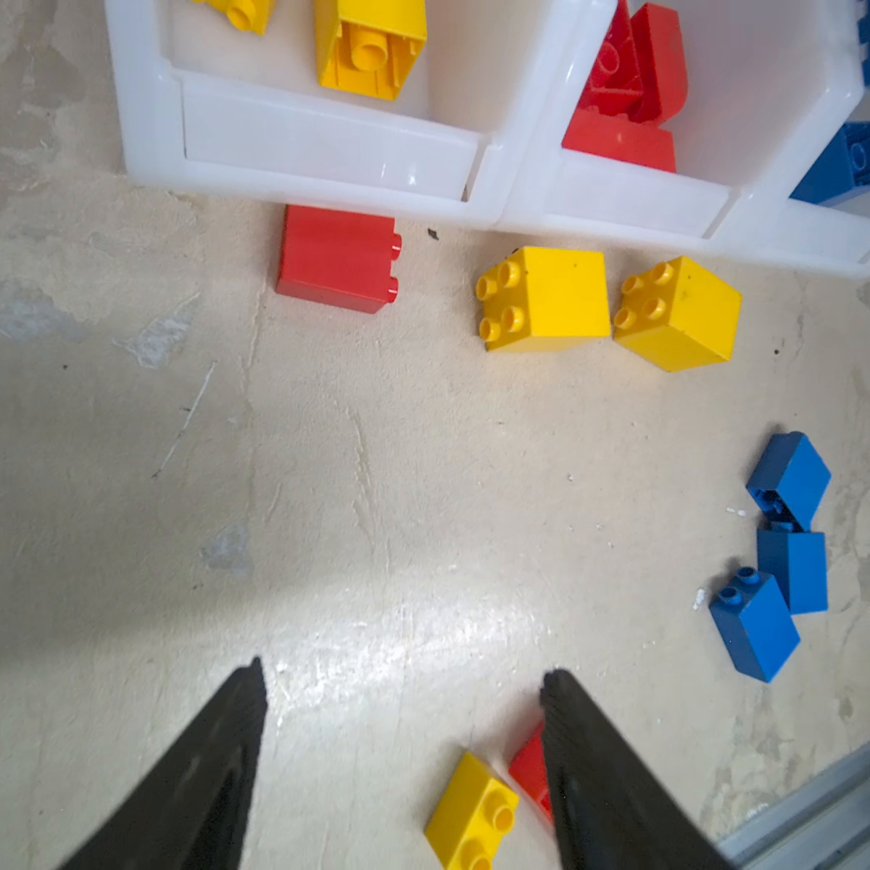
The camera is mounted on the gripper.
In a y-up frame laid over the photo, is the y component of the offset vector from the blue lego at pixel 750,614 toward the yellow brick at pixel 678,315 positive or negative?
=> positive
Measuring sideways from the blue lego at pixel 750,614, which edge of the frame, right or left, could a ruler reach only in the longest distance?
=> left
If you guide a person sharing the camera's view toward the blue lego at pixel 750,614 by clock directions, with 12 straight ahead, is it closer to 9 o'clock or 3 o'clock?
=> 3 o'clock
